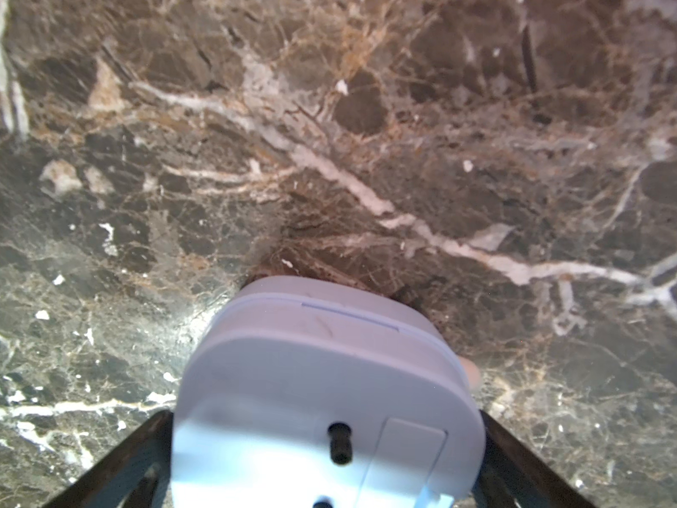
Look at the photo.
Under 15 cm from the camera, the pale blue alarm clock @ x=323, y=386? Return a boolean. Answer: true
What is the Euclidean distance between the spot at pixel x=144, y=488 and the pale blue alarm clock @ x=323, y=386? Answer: approximately 60 mm
